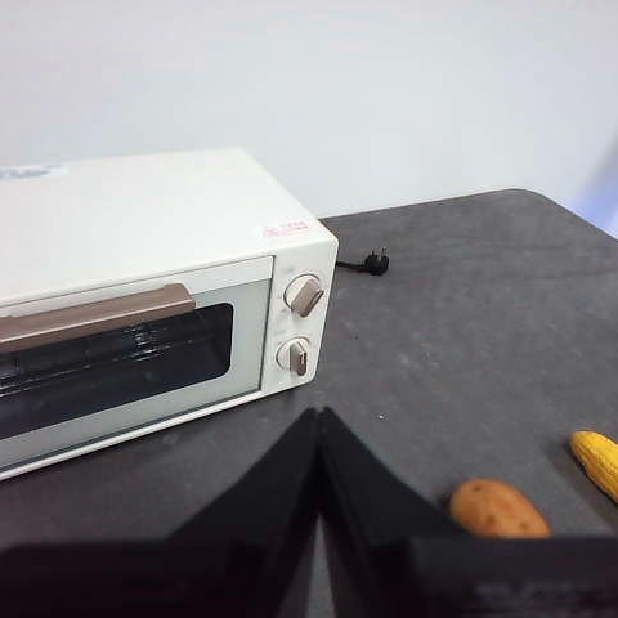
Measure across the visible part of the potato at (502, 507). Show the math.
True span ≈ 7.1 cm
Edges: (448, 507), (534, 507)
Apparent span = 534 - 448 = 86 px
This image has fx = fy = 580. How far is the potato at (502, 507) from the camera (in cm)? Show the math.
Depth = focal length · true span / apparent span = 580 · 7.1 / 86 = 47.9 cm
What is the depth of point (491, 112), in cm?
102.3
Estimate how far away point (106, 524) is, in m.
0.489
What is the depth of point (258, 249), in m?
0.478
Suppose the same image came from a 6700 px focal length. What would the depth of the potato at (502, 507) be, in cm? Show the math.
Depth = focal length · true span / apparent span = 6700 · 7.1 / 86 = 553.1 cm
